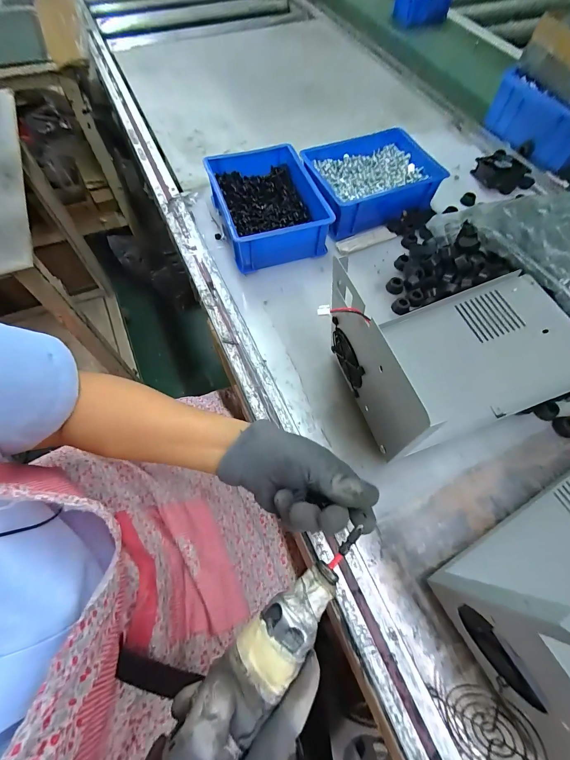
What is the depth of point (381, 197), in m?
0.49
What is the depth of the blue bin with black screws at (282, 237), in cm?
48.7
